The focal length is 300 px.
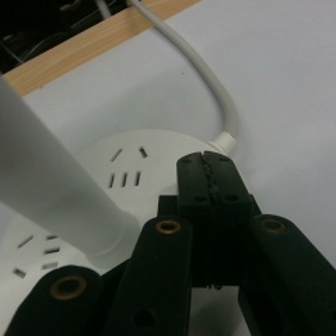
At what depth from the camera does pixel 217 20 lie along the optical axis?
236 millimetres

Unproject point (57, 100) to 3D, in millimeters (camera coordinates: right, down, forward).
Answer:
(-88, -54, 244)

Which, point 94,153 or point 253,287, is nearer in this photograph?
point 253,287

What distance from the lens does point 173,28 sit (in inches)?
9.82

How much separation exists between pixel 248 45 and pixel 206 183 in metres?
0.157

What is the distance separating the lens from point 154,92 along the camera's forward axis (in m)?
0.212

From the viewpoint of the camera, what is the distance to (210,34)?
0.230 metres

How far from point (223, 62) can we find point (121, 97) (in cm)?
7.6

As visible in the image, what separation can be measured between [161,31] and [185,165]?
0.606ft

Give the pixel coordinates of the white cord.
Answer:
[206, 77]

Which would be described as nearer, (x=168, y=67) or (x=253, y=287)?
(x=253, y=287)

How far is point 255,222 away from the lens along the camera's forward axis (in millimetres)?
76

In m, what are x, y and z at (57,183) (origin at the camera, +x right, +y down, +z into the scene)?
(-0.030, 0.004, 0.082)

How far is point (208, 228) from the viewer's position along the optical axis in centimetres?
7.9

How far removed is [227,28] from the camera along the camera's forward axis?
227mm

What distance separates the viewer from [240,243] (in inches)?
3.11

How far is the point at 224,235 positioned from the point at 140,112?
0.142 metres

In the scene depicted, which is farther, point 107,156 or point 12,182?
point 107,156
